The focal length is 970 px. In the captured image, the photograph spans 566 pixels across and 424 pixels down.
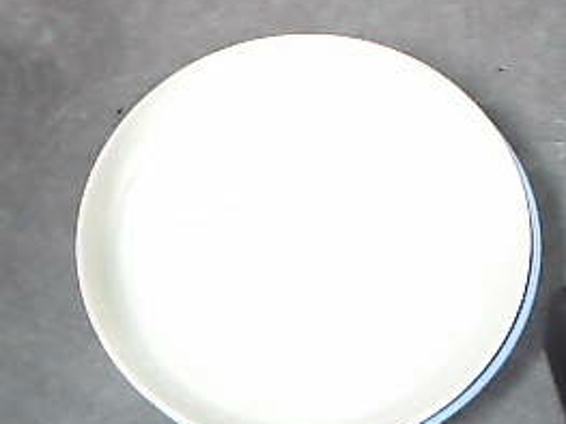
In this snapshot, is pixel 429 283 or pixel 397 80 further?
pixel 397 80

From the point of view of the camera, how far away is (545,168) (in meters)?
0.469

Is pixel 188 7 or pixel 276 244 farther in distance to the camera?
pixel 188 7

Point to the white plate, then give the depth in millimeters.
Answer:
(306, 242), 470 millimeters

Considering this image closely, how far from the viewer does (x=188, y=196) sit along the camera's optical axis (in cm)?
48.4

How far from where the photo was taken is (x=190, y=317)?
1.501ft

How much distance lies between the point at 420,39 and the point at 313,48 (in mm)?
60

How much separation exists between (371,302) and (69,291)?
0.485ft

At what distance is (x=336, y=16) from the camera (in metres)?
0.534

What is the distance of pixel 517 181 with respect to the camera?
0.443 metres

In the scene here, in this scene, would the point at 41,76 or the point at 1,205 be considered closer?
the point at 1,205

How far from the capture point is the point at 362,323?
1.462 ft

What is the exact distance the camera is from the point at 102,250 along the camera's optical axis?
0.473 meters

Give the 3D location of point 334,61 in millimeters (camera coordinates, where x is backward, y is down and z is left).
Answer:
(-495, -77, -27)

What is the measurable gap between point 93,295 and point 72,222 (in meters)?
0.060

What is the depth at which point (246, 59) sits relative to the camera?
50.0 centimetres

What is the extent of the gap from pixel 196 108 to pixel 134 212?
0.063 meters

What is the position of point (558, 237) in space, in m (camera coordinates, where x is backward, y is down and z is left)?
(-0.453, 0.010, -0.122)
